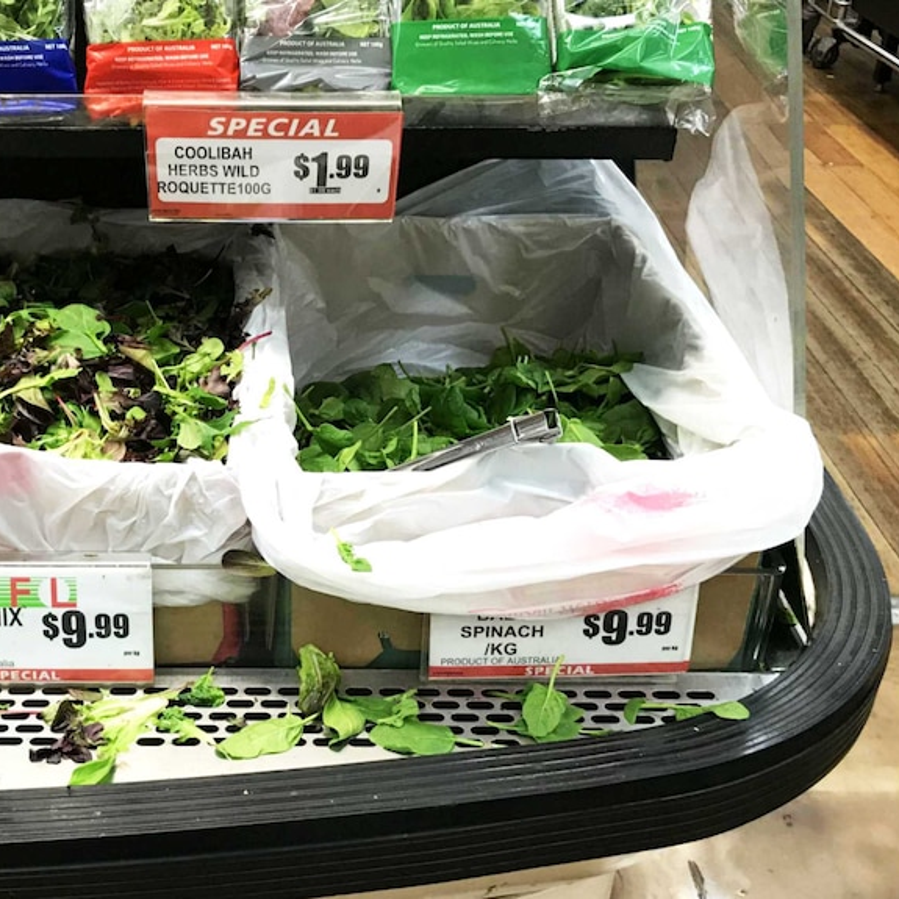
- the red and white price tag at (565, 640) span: 0.18 metres
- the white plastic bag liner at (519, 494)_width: 0.40 metres
